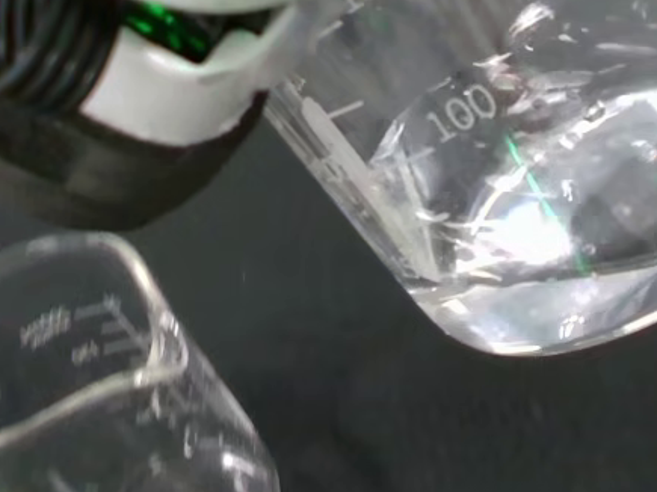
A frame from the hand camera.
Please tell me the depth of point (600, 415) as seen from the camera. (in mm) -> about 275 mm
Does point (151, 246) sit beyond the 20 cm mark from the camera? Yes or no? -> yes
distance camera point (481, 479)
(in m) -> about 0.273 m
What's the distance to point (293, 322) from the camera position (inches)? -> about 13.4 in
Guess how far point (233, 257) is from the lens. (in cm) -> about 37.7 cm
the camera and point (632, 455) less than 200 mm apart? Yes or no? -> no
